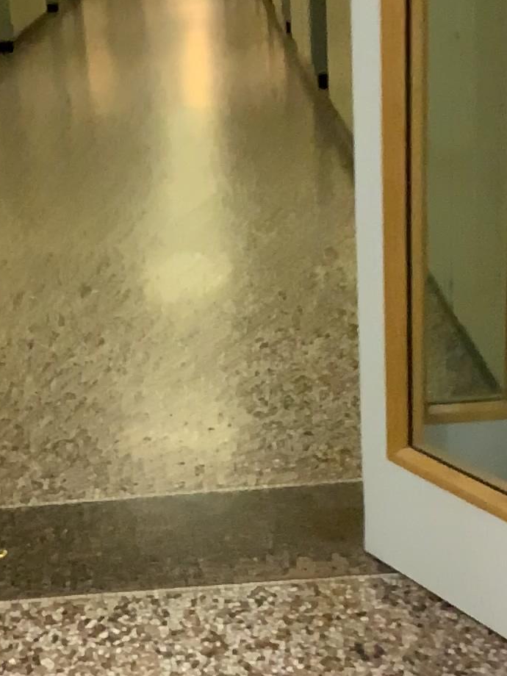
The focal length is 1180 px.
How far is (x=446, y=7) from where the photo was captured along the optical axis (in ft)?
10.6

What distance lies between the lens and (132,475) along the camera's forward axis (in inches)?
118

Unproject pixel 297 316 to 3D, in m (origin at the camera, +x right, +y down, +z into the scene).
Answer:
(0.15, -0.07, 4.03)

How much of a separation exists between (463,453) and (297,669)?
684 mm

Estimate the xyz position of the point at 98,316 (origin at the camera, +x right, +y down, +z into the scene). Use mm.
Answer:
(-546, -77, 4155)

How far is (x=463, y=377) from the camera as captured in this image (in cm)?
315

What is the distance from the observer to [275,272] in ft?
14.7

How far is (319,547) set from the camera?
2.64 metres

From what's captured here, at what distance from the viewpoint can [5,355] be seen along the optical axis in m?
3.85

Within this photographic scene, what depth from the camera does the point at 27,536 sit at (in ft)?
9.00

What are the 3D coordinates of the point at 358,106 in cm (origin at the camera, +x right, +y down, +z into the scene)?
(19, -43, 219)

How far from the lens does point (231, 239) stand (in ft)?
16.1

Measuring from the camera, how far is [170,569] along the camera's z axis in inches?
102
